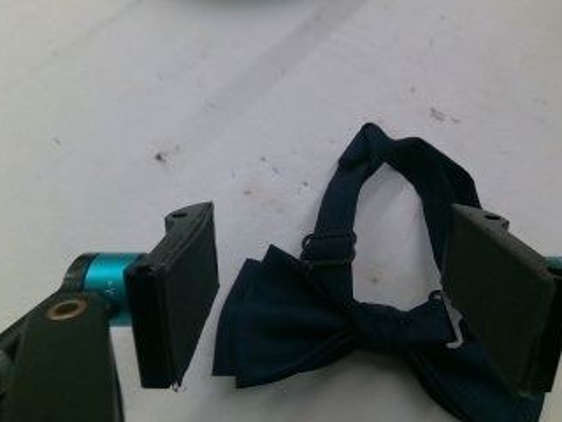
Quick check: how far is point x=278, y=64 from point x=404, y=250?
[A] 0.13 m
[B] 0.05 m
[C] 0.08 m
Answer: [A] 0.13 m
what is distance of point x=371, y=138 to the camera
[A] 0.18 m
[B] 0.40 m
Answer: [A] 0.18 m
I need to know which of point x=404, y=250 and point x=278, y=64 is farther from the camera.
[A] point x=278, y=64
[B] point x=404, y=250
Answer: [A] point x=278, y=64
